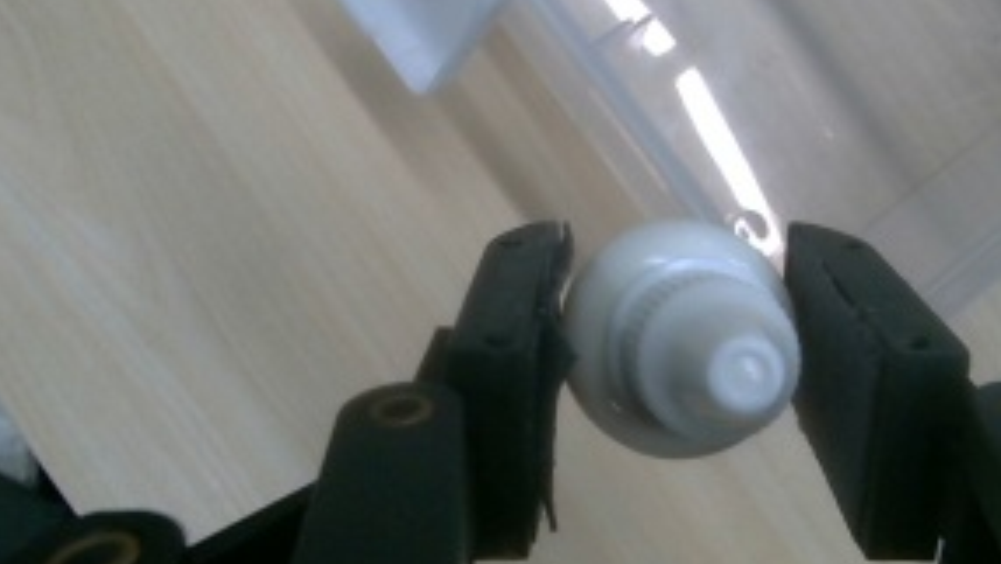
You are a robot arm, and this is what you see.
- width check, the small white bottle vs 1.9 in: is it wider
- Nope
